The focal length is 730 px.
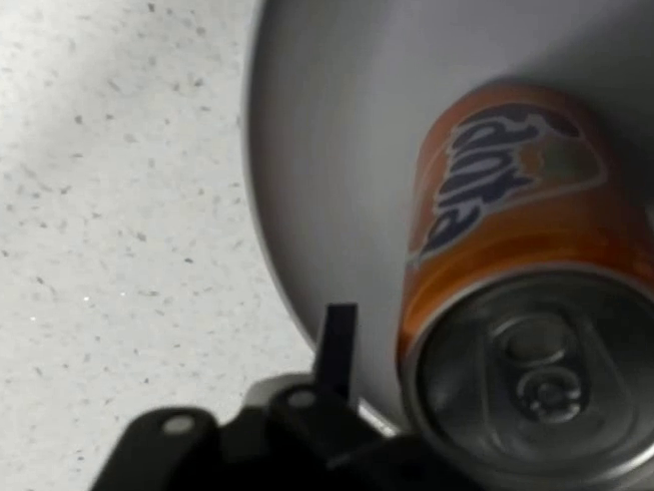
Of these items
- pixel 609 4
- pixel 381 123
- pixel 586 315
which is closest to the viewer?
pixel 586 315

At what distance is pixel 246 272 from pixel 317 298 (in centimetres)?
2.8

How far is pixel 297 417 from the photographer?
0.112 m

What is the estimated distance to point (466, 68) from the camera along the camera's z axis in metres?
0.204

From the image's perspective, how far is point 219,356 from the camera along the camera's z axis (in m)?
0.267

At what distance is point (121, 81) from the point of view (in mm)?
222

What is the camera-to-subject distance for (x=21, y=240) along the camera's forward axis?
9.92 inches

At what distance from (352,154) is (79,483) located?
18.4 centimetres

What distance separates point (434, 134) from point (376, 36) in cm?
3.1

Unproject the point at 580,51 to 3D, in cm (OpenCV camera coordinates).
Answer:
(7.1, -5.4, 19.8)

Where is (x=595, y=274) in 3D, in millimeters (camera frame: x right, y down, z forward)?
(48, 5, 126)

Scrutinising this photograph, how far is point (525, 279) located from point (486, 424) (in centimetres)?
3.2

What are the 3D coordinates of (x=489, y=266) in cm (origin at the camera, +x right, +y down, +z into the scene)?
(3.0, 0.4, 13.2)

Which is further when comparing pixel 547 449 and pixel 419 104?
pixel 419 104

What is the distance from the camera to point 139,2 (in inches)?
8.27

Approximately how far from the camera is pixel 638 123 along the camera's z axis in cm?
20.5

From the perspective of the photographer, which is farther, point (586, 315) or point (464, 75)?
point (464, 75)

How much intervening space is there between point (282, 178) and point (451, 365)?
9.6 centimetres

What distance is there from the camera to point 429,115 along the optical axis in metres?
0.212

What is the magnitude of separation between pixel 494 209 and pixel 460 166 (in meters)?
0.026

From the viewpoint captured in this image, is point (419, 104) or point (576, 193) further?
point (419, 104)

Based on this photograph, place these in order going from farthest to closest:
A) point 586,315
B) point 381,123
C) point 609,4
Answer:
point 381,123
point 609,4
point 586,315

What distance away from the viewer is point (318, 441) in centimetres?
10.4
